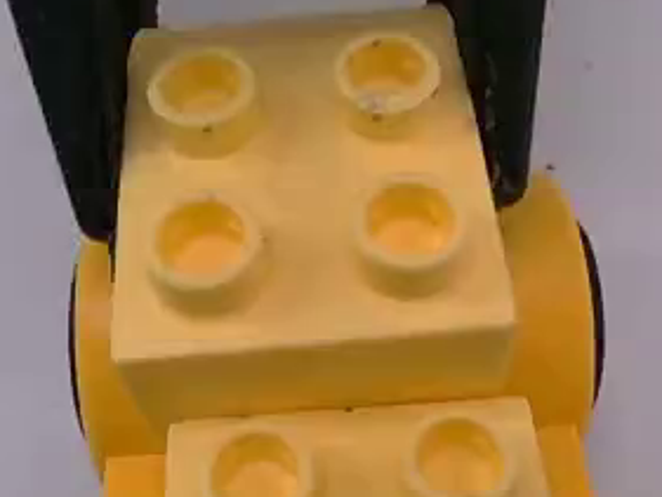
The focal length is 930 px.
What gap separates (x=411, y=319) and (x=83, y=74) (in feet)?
0.117

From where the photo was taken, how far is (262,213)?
8.5 centimetres

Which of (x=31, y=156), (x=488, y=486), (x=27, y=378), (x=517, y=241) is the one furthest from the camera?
(x=31, y=156)

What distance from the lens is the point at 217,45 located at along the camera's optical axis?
0.313 ft

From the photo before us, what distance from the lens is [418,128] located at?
8.9cm

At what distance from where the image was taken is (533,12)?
83mm

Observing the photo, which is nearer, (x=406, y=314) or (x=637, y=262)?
(x=406, y=314)

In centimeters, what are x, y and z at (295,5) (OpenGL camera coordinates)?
(-0.7, 4.6, -17.8)

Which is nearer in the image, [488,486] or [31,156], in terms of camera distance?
[488,486]

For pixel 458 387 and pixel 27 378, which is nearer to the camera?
pixel 458 387

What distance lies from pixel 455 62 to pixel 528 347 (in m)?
0.031

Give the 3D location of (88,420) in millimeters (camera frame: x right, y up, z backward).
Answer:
(-26, -18, -100)

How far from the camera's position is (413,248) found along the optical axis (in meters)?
0.083

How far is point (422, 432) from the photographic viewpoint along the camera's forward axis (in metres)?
0.077

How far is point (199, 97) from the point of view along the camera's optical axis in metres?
0.092

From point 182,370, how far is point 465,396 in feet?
0.083

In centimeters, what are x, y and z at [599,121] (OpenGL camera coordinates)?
(4.6, 2.2, -15.8)

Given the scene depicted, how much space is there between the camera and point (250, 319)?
79 mm

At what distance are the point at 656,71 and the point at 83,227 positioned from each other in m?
0.116

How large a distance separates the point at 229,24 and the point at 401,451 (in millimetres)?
47

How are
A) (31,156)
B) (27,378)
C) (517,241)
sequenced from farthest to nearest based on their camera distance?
(31,156) > (27,378) > (517,241)

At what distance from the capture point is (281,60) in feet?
0.309
